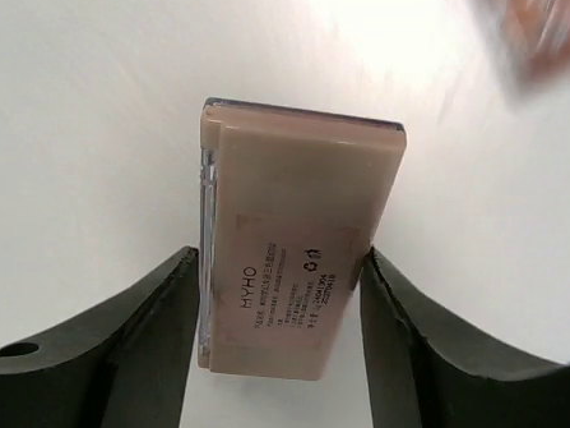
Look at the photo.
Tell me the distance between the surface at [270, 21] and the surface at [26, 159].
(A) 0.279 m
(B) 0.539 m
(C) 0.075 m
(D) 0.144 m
D
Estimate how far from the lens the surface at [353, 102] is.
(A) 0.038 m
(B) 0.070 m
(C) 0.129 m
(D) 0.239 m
D
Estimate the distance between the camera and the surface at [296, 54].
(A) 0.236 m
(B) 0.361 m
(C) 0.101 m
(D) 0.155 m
A
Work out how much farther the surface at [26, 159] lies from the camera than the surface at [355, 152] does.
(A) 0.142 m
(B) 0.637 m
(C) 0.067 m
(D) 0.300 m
A
